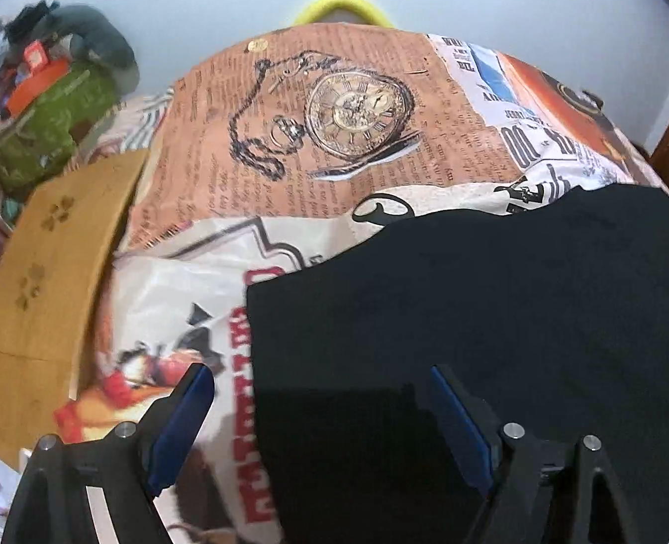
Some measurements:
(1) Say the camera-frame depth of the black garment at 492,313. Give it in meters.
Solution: 0.144 meters.
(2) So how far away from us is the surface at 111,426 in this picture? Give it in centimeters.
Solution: 14.5 centimeters.
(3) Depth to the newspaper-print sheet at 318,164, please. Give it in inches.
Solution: 12.4 inches.
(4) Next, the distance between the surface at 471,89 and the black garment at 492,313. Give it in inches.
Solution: 13.5 inches.
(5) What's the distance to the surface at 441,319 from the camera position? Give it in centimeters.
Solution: 14.5 centimeters.
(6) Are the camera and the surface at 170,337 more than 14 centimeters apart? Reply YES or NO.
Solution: YES.
